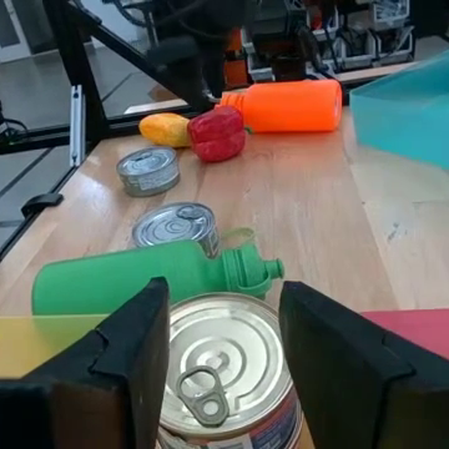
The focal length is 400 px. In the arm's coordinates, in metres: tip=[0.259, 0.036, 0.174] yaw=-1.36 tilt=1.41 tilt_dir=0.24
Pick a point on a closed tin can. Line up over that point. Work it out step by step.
Closed tin can: at (222, 376)
Spot straight below the gripper: below the image
Gap right in the image ≈ -0.012 m
Gap up in the image ≈ 0.046 m
Image right, in the arm's axes = (cos(yaw), sin(yaw)) = (cos(-1.36), sin(-1.36)) = (0.209, -0.978)
Image up, in the arm's axes = (-sin(yaw), cos(yaw)) = (0.978, 0.209)
Move = gap right × image right + gap up × image up = -0.012 × (0.209, -0.978) + 0.046 × (0.978, 0.209) = (0.042, 0.021) m
Goal = tip + move = (0.259, 0.036) + (0.042, 0.021) = (0.301, 0.057) m
Distance to move = √(0.042² + 0.021²) = 0.047 m
Lined up before the move (within 0.02 m)? 0.047 ≥ 0.02, so no
